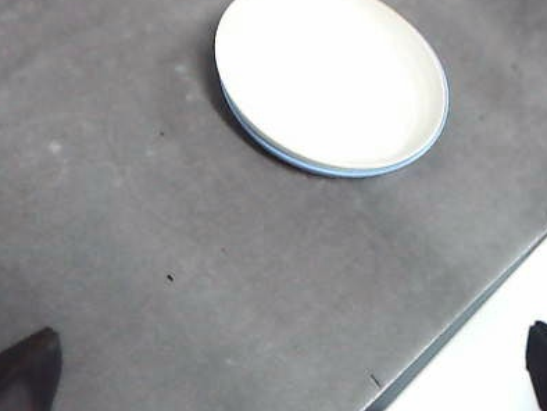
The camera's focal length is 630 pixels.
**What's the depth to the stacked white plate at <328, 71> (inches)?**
Estimated at 22 inches.

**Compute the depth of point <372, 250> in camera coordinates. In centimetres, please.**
The camera is 48 centimetres from point <372, 250>.

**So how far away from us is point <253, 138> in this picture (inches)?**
Approximately 20 inches.

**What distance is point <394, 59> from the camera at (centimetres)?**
It's roughly 57 centimetres from the lens.

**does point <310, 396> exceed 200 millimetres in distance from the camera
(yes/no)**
Yes.

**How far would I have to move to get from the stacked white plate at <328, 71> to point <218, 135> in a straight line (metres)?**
It comes to 0.12 metres.

